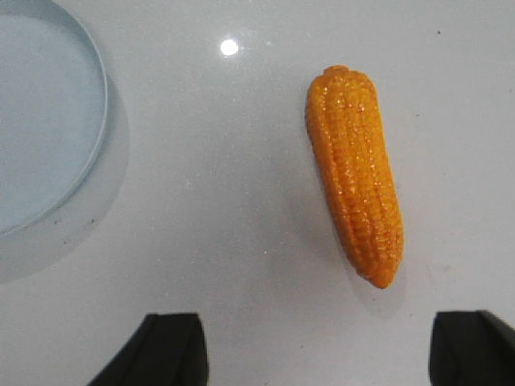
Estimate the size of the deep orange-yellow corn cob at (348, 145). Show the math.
True size ≈ 13.6 cm
Endpoints: (333, 67), (376, 286)
Apparent size = sqrt((376 - 333)^2 + (286 - 67)^2) = 223 px
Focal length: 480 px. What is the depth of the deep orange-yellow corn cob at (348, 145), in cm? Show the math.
Distance = focal length * true size / apparent size = 480 * 13.6 / 223 = 29.3 cm
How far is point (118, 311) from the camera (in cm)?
30.0
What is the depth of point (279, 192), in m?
0.316
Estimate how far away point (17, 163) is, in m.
0.318
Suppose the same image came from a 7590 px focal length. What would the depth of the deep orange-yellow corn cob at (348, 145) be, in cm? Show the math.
Distance = focal length * true size / apparent size = 7590 * 13.6 / 223 = 462.9 cm
